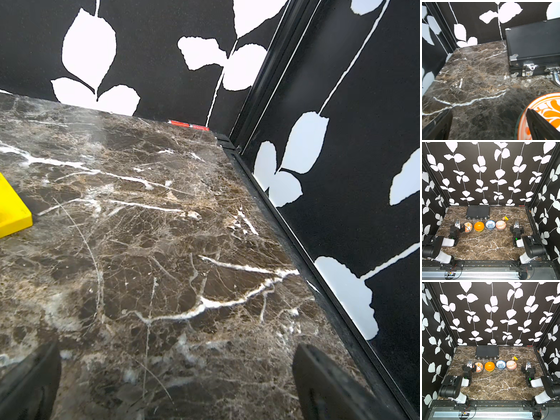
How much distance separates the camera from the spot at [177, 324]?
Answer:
Approximately 18.3 centimeters.
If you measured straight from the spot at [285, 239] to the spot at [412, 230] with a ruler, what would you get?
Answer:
Approximately 12.4 centimeters.
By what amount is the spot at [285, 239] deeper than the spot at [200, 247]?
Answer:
Approximately 9.5 centimeters.
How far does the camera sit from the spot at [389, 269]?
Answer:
Approximately 29.4 centimeters.
